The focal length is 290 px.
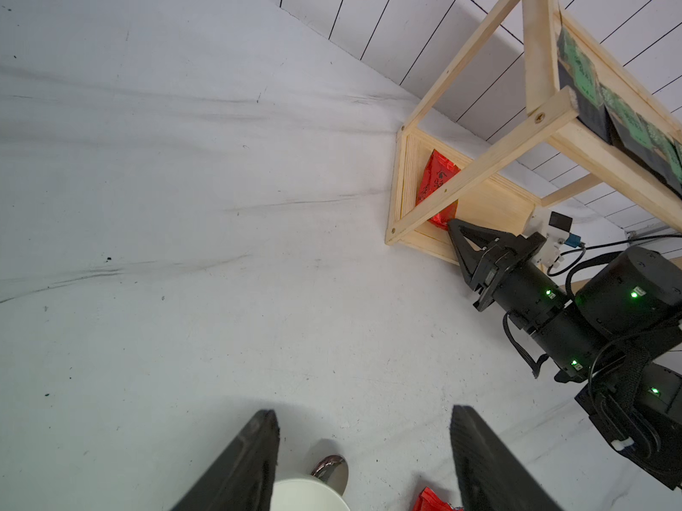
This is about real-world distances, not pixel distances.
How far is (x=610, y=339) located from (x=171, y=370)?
354 millimetres

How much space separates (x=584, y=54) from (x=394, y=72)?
267 mm

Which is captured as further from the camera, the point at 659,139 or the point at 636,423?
the point at 659,139

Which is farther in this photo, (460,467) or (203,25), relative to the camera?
(203,25)

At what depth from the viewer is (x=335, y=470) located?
247mm

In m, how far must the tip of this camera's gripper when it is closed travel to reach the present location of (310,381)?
0.20

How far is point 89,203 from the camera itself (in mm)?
253

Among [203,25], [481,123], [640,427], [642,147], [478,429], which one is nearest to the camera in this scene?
[478,429]

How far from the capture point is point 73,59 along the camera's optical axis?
0.28 m

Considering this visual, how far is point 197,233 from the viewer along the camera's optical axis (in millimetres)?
280

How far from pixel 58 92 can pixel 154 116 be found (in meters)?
0.07

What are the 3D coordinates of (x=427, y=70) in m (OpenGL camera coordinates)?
(0.135, 0.268, -0.439)

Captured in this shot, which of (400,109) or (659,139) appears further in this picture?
(400,109)

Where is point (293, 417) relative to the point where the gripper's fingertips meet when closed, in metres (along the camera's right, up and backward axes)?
(-0.049, -0.090, -0.172)

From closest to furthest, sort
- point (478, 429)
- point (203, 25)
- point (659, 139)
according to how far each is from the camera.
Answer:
point (478, 429), point (659, 139), point (203, 25)

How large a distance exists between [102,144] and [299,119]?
20.1cm

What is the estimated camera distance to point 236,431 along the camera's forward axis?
247mm

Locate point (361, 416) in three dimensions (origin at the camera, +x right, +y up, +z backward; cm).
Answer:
(2.2, -15.4, -29.2)

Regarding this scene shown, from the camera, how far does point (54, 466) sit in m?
0.20

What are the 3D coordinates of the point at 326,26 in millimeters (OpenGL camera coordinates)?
(-20, 308, -414)

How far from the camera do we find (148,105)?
0.973ft

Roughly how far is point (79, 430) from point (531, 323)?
0.37m

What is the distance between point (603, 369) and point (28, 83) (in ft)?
1.75

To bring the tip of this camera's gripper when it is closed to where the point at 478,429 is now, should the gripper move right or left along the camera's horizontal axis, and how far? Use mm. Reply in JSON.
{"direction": "right", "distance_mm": 32}

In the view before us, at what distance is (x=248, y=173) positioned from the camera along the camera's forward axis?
319 mm

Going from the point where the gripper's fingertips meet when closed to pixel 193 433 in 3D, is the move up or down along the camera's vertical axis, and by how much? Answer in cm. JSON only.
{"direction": "down", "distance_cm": 8.3}

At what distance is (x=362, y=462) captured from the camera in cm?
28.0
